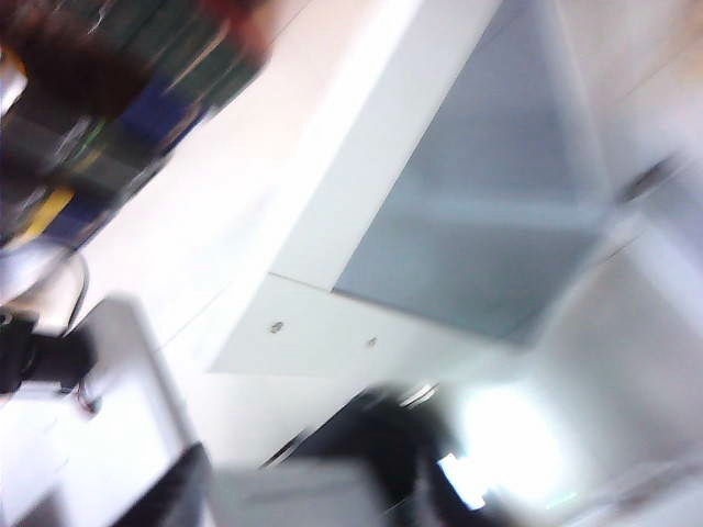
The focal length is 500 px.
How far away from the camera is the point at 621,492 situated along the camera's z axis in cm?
26.9

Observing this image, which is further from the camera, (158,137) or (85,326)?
(158,137)

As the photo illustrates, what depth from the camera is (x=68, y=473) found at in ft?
1.71

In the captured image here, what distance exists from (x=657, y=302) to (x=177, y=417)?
16.33 inches

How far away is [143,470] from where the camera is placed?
47.3 cm

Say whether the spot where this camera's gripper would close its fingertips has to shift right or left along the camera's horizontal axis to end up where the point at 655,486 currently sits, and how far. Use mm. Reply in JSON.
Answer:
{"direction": "right", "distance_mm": 165}

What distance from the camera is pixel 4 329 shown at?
18.26 inches

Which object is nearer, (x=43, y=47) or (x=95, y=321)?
(x=95, y=321)

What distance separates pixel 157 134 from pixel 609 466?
5.387 feet

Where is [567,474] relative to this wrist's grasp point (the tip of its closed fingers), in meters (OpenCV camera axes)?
(0.127, 0.083, 0.188)

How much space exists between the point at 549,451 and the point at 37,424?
1.799ft

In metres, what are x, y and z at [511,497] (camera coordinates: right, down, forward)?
(0.090, 0.138, 0.294)

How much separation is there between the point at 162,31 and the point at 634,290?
1.43 m

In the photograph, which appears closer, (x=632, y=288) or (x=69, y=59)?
(x=632, y=288)

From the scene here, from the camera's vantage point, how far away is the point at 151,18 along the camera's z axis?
132.6cm

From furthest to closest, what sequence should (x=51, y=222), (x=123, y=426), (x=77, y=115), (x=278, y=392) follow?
(x=51, y=222) → (x=77, y=115) → (x=123, y=426) → (x=278, y=392)

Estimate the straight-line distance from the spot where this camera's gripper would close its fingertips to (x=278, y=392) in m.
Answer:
0.32

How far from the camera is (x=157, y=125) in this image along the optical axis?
1597mm

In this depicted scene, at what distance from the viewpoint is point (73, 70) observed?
62.25 inches

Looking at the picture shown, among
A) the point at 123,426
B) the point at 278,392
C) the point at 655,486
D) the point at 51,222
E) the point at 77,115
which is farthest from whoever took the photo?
the point at 51,222

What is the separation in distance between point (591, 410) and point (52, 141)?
1.65 meters

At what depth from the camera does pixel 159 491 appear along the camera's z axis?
0.259 ft

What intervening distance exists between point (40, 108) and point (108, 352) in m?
1.19

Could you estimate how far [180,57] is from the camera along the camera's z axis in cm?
144.6

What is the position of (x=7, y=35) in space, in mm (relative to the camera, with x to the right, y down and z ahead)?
(-1013, -654, 1434)

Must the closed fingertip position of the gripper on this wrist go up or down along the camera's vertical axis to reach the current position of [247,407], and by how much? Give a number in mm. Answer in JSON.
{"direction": "down", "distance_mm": 84}

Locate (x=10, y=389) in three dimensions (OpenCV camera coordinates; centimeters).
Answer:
(-32.1, 11.8, 46.3)
